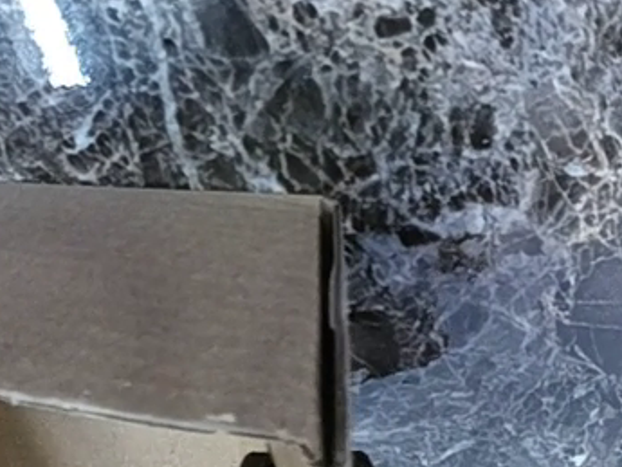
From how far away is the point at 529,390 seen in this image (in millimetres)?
123

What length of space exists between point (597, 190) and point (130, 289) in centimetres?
8.0

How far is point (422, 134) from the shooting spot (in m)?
0.100

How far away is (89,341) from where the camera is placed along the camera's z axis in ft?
0.213

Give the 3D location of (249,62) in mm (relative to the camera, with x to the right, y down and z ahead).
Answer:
(-10, -28, 97)

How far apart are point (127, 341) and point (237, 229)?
32 mm

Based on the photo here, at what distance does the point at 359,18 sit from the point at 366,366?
6.7 centimetres

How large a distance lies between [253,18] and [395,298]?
56 millimetres

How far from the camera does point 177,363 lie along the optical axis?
0.063 meters

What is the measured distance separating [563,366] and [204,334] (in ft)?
0.275

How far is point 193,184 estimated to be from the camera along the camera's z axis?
4.23 inches

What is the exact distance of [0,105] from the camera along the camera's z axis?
104 mm

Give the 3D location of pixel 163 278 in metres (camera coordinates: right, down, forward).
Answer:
(-0.019, 0.006, 0.080)

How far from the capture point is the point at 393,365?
0.121 meters

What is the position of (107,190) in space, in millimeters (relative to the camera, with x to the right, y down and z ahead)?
(-37, -7, 107)

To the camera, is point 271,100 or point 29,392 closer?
point 29,392

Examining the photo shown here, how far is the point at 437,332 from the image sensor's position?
117 mm

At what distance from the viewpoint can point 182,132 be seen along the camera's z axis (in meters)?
0.103

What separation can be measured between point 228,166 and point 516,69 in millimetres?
51

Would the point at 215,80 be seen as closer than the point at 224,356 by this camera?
No

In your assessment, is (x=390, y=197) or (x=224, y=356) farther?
(x=390, y=197)
